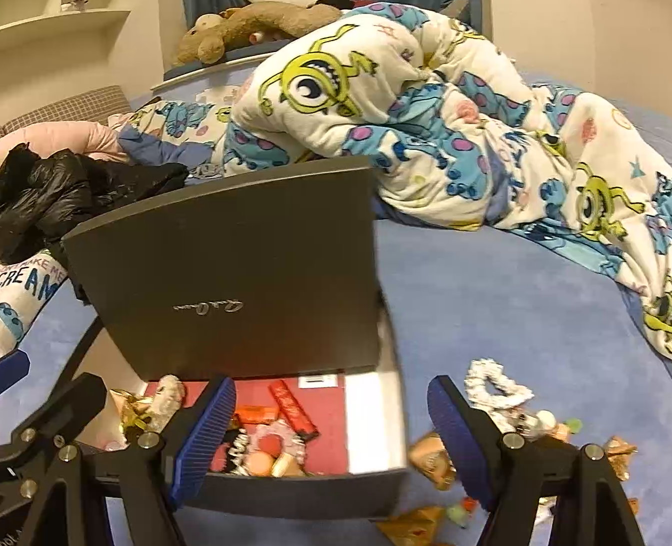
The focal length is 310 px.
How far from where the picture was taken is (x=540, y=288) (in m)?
0.43

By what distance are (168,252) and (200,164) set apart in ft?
3.36

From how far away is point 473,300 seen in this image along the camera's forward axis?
42.0 centimetres

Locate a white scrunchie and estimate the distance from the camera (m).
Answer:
(495, 388), 0.291 m

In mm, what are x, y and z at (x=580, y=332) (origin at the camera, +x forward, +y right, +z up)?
(336, 357, -78)

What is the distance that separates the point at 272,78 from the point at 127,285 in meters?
0.47

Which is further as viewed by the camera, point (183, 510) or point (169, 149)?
point (169, 149)

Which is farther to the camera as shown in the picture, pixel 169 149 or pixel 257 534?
pixel 169 149

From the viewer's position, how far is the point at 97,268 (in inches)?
9.23

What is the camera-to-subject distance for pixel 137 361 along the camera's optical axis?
30.5cm

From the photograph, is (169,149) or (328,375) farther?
(169,149)

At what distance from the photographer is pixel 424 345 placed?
0.36m

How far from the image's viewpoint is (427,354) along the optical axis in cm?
34.8

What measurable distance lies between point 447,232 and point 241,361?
470 millimetres

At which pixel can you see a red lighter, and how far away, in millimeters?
(293,410), 284 millimeters

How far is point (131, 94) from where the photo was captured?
118.1cm

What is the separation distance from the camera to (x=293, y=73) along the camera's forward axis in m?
0.49

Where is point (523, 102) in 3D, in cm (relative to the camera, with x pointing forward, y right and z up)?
(55.4, 45.0, 42.0)

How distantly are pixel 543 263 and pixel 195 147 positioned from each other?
1217 millimetres
